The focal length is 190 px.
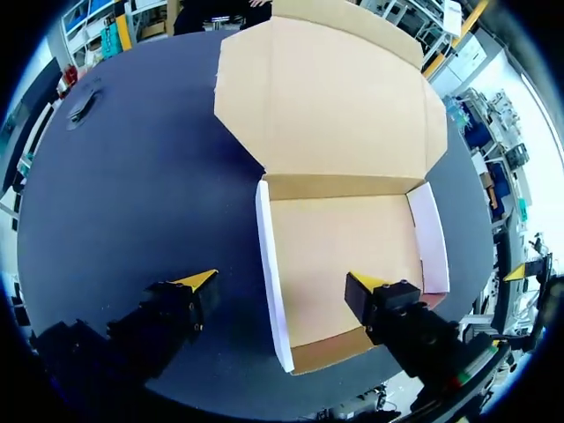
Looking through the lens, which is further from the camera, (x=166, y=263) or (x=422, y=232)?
(x=422, y=232)

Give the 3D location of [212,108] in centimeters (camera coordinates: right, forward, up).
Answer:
(-8.2, 18.4, 11.3)

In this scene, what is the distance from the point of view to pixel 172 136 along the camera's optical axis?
6.44 inches

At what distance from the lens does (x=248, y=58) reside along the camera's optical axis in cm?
9.4

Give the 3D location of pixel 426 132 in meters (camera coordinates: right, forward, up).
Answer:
(0.169, 0.158, 0.087)

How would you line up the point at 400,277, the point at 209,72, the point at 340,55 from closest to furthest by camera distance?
the point at 340,55 < the point at 400,277 < the point at 209,72

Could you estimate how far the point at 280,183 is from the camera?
0.469ft

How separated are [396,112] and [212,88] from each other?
0.714 feet

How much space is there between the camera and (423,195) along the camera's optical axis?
7.03 inches

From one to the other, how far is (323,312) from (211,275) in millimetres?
101

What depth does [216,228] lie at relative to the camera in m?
0.15

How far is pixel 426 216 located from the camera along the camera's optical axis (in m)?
0.17

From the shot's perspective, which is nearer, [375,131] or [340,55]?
[340,55]

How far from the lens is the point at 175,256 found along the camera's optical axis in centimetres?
13.2

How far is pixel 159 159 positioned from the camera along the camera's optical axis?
15.3cm

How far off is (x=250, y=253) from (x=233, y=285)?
0.098 feet

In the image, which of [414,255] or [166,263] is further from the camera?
[414,255]

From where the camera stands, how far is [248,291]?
13.7 centimetres

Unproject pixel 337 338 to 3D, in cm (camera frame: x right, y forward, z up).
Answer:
(4.8, 13.2, -12.0)

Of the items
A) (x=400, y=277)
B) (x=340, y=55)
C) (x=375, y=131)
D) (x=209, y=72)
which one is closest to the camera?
(x=340, y=55)

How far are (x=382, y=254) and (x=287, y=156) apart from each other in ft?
0.46

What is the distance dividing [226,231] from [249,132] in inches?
3.18

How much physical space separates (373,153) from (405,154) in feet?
0.16
